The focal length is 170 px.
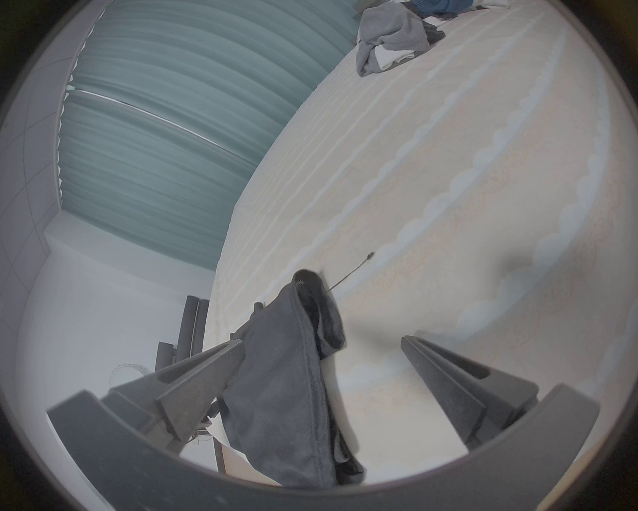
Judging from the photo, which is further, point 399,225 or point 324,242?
point 324,242

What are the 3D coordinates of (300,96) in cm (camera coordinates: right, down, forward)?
(-14.0, -122.1, 102.6)

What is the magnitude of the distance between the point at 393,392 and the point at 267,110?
5.295 ft

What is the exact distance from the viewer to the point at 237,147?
3.974 feet

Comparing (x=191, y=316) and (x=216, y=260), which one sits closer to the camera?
(x=191, y=316)

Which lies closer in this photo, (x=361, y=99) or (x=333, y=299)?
(x=333, y=299)

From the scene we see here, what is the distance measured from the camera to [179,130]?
0.950 m

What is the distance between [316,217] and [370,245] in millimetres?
107

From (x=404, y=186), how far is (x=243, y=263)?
0.433 meters

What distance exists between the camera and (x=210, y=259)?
2064 mm

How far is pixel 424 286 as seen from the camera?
4.01 inches

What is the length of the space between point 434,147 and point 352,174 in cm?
10.3

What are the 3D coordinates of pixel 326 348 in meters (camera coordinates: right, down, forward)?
(0.006, 0.076, 0.132)

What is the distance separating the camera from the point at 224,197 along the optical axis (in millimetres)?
1506

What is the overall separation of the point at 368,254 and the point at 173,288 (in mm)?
2427

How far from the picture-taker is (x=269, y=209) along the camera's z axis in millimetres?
422

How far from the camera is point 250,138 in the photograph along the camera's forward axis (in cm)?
118.6

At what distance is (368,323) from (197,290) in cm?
244.1

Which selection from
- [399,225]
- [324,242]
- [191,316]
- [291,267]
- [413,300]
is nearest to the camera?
[413,300]

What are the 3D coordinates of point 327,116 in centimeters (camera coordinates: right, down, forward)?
(2.2, -35.5, 36.6)

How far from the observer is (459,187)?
0.098 m

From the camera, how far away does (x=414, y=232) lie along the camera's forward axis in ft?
0.390

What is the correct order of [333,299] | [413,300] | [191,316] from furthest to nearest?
[191,316], [333,299], [413,300]
